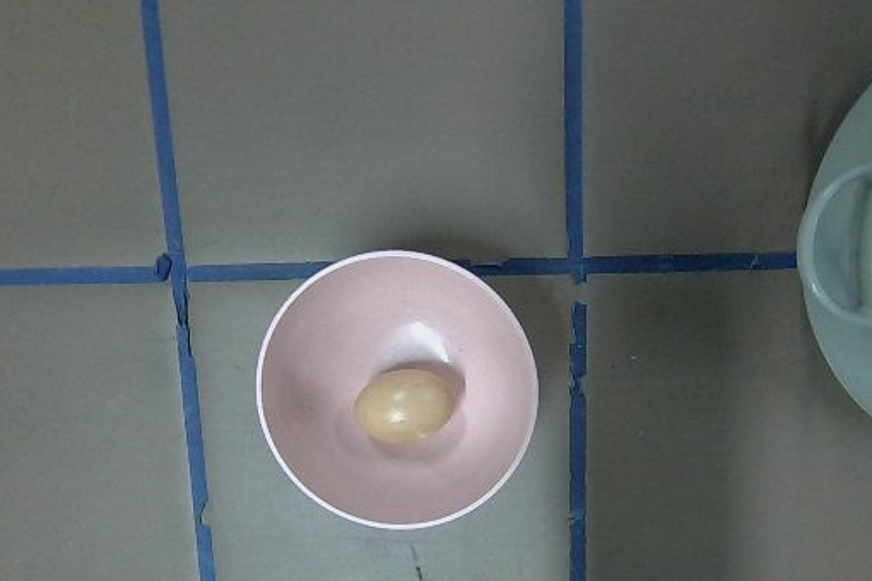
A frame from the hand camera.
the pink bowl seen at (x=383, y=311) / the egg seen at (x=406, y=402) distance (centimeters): 5.8
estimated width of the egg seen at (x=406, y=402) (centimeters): 5.7
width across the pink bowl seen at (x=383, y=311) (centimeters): 14.8
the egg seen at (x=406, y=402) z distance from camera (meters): 0.446
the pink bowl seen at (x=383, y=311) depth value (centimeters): 46.4
